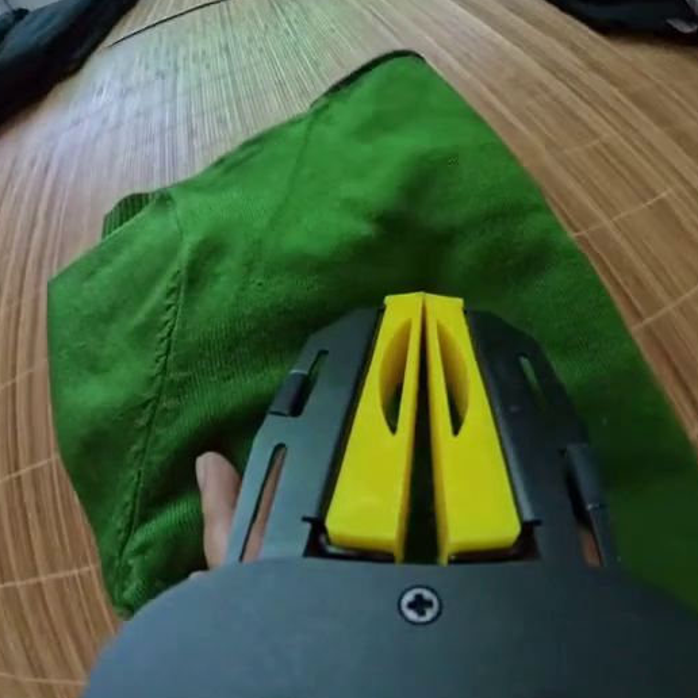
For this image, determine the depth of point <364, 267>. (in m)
0.224

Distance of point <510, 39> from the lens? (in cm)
40.0

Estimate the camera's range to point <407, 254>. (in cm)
22.8

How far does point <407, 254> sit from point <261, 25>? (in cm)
58.3

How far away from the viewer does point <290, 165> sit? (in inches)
10.5

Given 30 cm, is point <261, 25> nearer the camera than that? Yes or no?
No.

